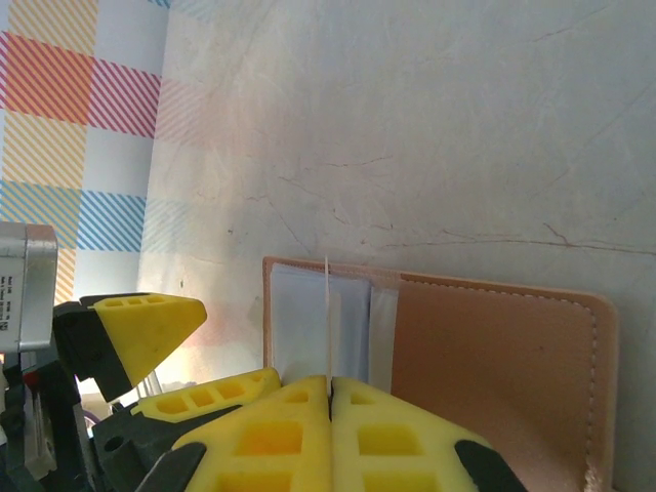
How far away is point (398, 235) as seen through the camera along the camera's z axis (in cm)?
14.3

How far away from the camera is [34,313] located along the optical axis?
14.4 centimetres

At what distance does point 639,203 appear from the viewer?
84 mm

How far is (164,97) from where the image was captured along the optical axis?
484mm

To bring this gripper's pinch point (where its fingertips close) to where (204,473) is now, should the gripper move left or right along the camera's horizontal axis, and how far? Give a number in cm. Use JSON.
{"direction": "left", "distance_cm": 1.8}

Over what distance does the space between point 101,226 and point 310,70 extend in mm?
492

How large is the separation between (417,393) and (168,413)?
91mm

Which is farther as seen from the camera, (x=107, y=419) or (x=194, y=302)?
(x=194, y=302)

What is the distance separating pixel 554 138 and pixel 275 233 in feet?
0.487

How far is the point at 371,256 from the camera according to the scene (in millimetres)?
154

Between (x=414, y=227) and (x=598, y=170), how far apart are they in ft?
0.185

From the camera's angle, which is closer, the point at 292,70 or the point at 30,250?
the point at 30,250

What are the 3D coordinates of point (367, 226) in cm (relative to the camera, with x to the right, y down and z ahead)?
(1.7, -0.8, 15.7)

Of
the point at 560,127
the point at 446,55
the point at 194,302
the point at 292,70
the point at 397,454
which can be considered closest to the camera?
the point at 397,454

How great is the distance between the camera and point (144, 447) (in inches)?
5.00

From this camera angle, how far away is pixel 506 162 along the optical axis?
109 millimetres

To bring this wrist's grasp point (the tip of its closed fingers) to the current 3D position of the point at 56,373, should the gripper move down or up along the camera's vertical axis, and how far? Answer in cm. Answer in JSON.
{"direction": "down", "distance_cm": 2.0}

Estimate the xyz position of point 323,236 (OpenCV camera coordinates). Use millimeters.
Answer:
(0, -5, 182)

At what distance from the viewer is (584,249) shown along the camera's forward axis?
0.092 meters

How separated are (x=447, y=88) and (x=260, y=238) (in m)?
0.139

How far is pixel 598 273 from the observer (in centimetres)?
9.0

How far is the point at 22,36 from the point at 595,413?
2.066ft

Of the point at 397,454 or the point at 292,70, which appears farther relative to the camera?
the point at 292,70

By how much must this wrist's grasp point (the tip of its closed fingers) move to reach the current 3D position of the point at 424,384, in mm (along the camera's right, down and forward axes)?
(29, 7, 30)

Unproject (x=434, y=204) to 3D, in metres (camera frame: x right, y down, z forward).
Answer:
(0.036, -0.014, 0.130)

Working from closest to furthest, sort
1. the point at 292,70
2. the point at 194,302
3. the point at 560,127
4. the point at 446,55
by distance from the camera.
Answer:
the point at 560,127, the point at 446,55, the point at 292,70, the point at 194,302

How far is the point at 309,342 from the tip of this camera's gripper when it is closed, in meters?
0.086
